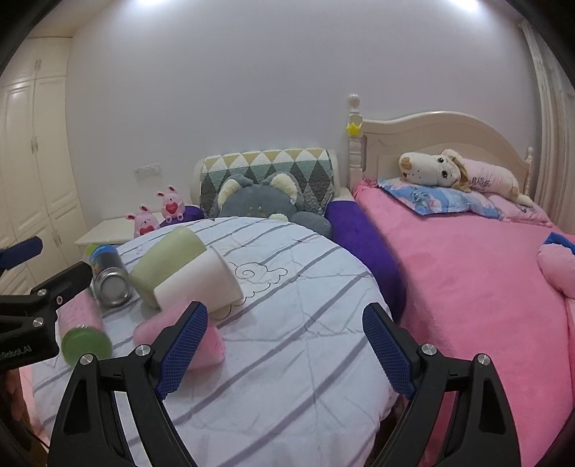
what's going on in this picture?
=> a black gripper is reaching over a striped surface with several pastel cup-like things lying on it, in a bedroom with a pink bed and plush toys.
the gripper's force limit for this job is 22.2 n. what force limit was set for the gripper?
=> the force limit is 22.2 n.
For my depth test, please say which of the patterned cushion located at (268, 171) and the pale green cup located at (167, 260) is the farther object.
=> patterned cushion
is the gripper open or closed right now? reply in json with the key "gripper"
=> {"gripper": "open"}
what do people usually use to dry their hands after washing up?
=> a towel
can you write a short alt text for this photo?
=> robot gripper in a bedroom with soft toys and scattered pastel containers.
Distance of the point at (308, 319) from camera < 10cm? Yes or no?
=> no
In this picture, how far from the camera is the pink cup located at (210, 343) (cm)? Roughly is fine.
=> 16
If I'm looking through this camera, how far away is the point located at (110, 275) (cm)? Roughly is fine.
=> 23
